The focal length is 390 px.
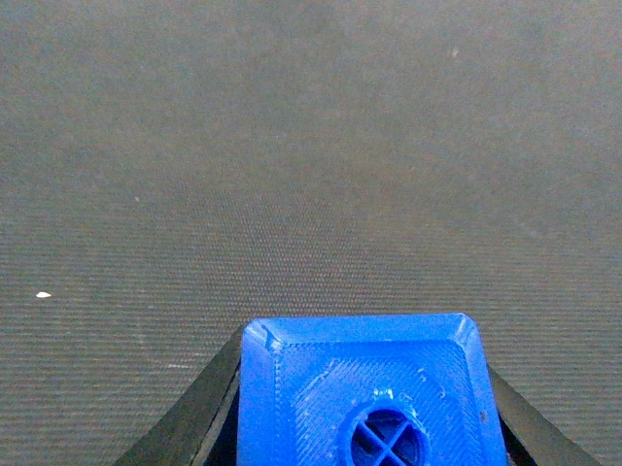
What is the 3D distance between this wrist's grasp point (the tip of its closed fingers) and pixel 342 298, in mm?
77

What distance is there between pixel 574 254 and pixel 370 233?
0.356 feet

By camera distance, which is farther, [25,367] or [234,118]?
[234,118]

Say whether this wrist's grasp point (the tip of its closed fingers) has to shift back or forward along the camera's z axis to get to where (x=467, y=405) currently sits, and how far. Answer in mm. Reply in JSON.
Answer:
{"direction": "back", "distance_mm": 30}

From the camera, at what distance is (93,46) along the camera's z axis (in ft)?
0.833

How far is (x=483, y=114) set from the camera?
0.847ft

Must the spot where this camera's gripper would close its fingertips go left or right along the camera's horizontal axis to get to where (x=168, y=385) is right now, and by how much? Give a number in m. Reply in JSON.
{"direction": "left", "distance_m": 0.067}

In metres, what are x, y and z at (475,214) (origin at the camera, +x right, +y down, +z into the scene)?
(0.084, -0.016, 0.211)

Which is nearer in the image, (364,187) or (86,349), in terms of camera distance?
(86,349)

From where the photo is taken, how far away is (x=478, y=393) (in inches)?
2.81

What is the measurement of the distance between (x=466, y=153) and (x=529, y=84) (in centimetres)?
10.0

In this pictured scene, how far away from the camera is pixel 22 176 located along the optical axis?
0.639ft

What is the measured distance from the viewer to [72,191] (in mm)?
193

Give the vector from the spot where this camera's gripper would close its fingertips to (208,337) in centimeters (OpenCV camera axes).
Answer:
(-5.4, 1.6, 6.1)

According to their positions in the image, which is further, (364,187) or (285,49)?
(285,49)

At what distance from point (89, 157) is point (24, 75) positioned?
3.27 inches

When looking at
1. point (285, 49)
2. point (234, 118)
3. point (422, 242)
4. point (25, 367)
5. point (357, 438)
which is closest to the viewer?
point (357, 438)

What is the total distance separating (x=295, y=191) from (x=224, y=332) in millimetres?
82

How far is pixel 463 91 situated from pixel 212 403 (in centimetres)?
26.7

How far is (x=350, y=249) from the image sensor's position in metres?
0.191

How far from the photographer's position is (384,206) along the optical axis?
20.7 cm

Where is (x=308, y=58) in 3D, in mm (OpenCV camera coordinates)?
(-7, -129, 270)

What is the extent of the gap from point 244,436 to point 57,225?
0.542 ft

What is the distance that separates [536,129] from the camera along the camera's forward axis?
25.6 cm

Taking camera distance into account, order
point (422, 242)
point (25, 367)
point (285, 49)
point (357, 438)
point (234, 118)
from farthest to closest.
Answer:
point (285, 49) > point (234, 118) > point (422, 242) > point (25, 367) > point (357, 438)

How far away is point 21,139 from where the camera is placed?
20.7 centimetres

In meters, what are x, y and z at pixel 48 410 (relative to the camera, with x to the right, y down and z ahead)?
(-0.099, 0.061, 0.143)
